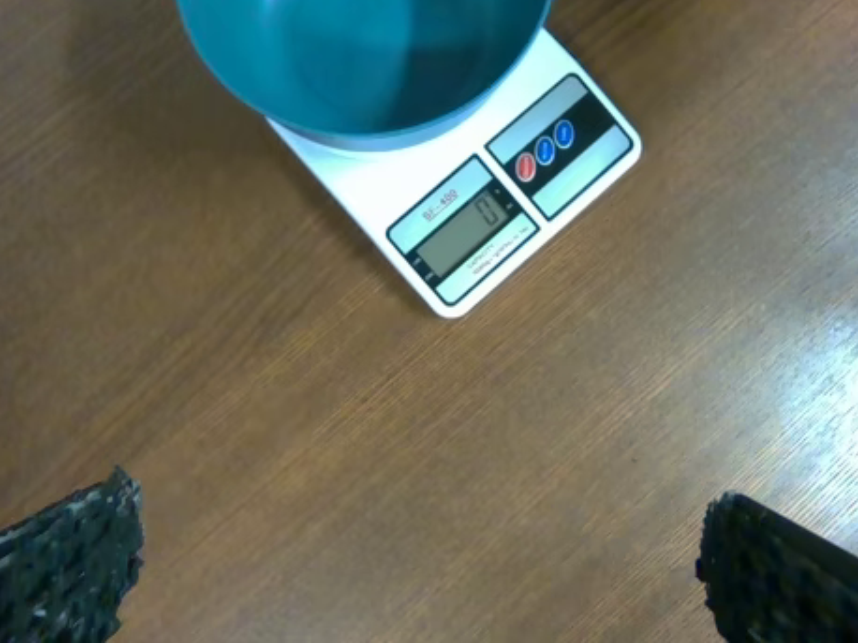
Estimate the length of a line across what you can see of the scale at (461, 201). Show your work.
Actual size ≈ 15.3 cm
Edge pixels: (360, 225), (563, 47)
Size in pixels = √((563 - 360)² + (225 - 47)²) = 270 px
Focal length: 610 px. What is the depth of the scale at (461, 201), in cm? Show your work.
Depth = focal length · actual size / size in pixels = 610 · 15.3 / 270 = 34.6 cm
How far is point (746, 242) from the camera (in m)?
0.352
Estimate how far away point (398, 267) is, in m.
0.332
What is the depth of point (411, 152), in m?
0.335
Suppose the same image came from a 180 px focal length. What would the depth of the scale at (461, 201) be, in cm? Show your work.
Depth = focal length · actual size / size in pixels = 180 · 15.3 / 270 = 10.2 cm
